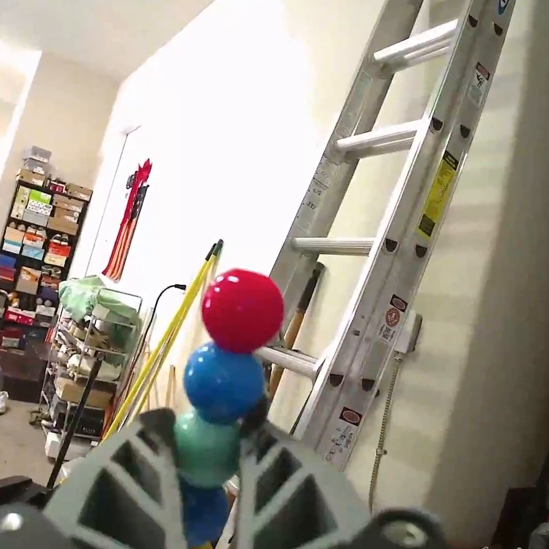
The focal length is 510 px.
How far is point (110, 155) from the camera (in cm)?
495.9
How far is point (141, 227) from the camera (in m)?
3.54
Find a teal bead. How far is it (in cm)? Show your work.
Position in the image: (205, 445)
Edge pixels: (206, 420), (206, 487)
Size in pixels = 487 - 420 = 67 px
Physical size ~ 1.3 cm
Depth = focal length * physical size / size in pixels = 510 * 1.3 / 67 = 9.9 cm
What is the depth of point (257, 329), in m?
0.10
